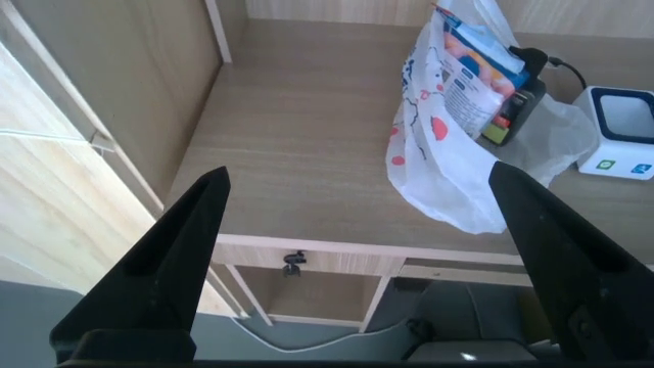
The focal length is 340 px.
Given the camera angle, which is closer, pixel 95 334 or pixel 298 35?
pixel 95 334

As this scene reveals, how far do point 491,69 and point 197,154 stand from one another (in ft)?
1.230

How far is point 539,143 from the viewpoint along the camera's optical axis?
434 mm

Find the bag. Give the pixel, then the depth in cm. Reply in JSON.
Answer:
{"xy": [450, 143], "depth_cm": 35.5}

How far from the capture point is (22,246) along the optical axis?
633 mm

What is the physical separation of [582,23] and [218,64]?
644 mm

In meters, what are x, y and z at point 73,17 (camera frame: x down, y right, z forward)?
(-0.148, -0.210, 0.286)

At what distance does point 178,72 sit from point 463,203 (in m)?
0.391

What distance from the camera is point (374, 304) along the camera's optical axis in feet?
2.272

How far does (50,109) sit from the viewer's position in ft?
0.973

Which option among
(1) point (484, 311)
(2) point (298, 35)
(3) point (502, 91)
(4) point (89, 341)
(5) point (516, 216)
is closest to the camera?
(4) point (89, 341)

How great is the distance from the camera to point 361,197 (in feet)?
1.364

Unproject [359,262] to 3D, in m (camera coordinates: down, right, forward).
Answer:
(0.096, 0.050, 0.467)

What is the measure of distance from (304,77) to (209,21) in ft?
0.530

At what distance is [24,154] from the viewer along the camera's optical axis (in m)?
0.365

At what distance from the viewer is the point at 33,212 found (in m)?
0.488

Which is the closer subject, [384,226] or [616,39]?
[384,226]

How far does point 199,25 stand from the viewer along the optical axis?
19.05 inches
